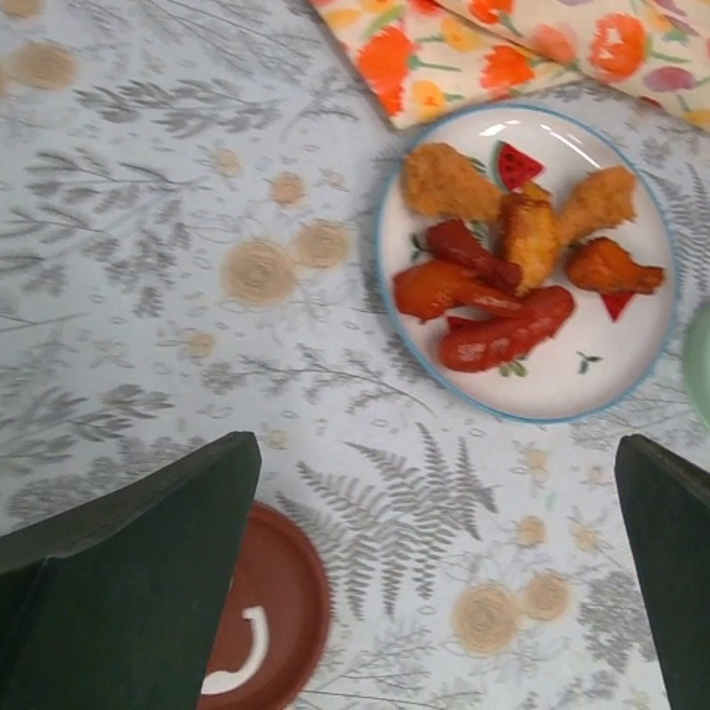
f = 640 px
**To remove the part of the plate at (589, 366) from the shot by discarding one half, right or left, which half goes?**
right

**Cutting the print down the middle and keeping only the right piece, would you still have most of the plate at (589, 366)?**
yes

